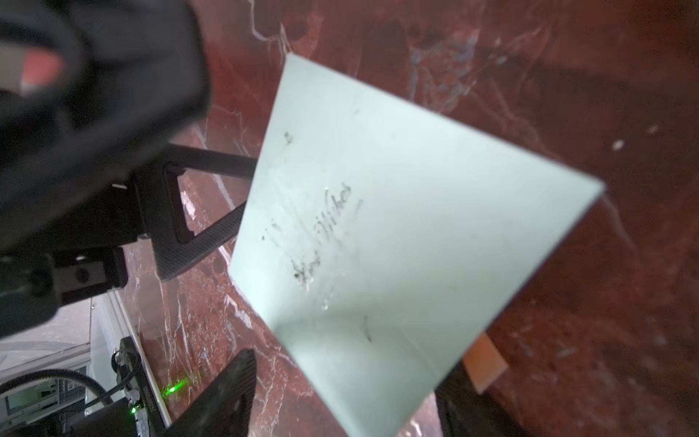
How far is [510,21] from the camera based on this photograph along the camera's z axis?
0.250 feet

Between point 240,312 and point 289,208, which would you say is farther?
point 240,312

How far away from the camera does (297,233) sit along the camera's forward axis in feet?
0.282

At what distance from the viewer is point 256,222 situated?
3.90 inches

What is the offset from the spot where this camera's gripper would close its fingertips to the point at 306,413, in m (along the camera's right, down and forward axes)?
(-0.021, 0.056, 0.049)

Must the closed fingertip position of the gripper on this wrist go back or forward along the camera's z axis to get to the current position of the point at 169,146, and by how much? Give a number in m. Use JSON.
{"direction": "forward", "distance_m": 0.025}

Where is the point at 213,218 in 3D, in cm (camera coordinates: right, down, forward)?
(-10.1, -0.1, 19.4)

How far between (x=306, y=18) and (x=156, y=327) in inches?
13.38

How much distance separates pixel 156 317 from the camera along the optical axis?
0.288m

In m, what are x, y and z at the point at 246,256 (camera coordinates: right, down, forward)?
(-0.040, 0.015, 0.105)

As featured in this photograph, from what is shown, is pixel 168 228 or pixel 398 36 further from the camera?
pixel 168 228

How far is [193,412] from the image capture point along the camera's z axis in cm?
6.5

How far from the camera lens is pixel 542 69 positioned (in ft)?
0.238

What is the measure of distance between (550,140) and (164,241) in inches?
6.27

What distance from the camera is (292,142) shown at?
8.5 centimetres

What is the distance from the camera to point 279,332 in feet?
0.310

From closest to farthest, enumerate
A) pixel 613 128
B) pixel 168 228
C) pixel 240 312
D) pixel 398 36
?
pixel 613 128, pixel 398 36, pixel 168 228, pixel 240 312

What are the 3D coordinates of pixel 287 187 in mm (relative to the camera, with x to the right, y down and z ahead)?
(-19, -11, 88)

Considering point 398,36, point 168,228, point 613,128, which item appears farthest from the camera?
point 168,228

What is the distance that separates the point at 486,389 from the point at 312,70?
118 mm

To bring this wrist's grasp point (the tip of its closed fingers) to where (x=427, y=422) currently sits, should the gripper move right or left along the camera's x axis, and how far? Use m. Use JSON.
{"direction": "right", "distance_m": 0.035}

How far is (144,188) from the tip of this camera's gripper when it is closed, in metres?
0.118

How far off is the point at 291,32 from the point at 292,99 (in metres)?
0.074

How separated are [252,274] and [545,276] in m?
0.104

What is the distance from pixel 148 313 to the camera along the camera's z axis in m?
0.305

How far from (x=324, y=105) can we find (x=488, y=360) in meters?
0.097

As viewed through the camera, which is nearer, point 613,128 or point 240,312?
point 613,128
